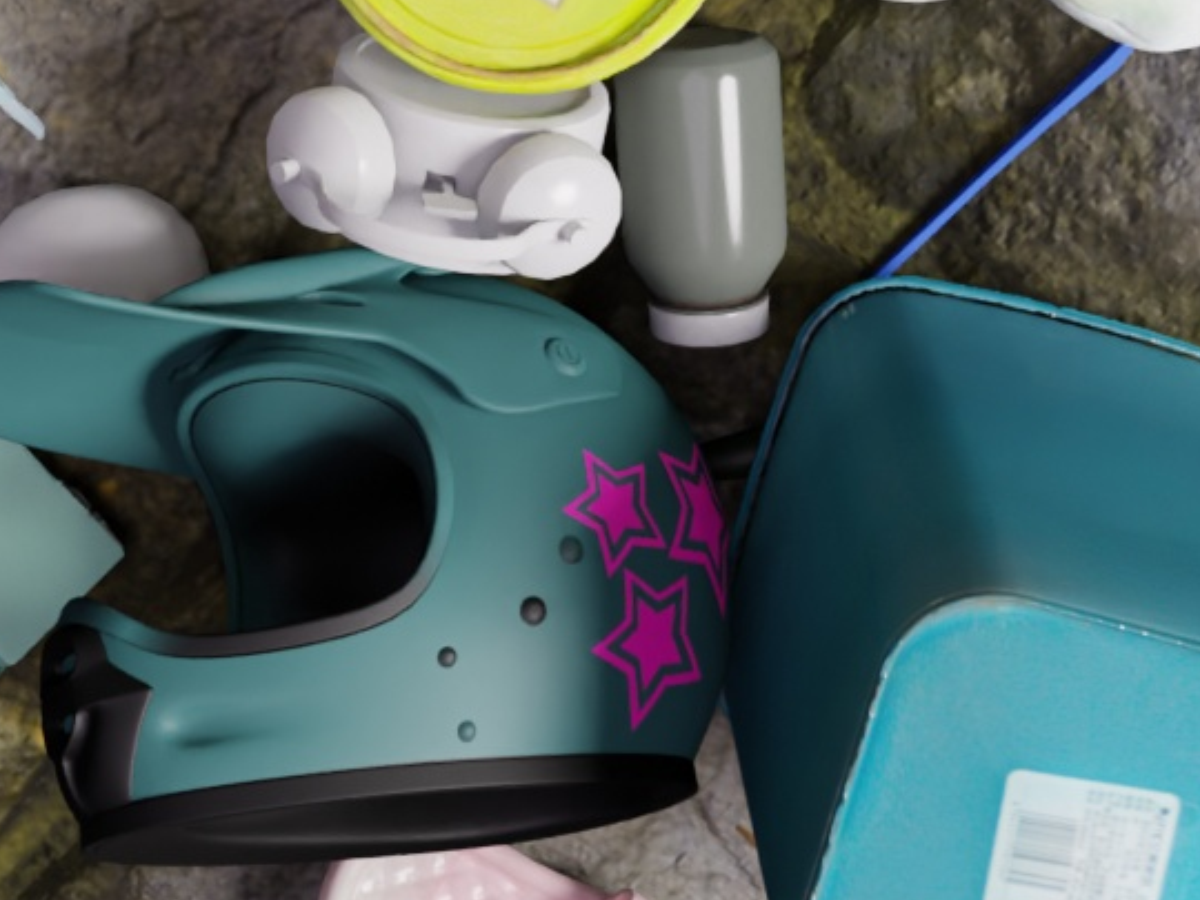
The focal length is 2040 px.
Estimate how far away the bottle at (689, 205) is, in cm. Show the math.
Edge pixels: (695, 26), (707, 348)
Actual size: about 11.6 cm
Apparent size = sqrt((707 - 695)^2 + (348 - 26)^2) = 322 px
Distance from the camera = focal length * actual size / apparent size = 2040 * 11.6 / 322 = 73.5 cm
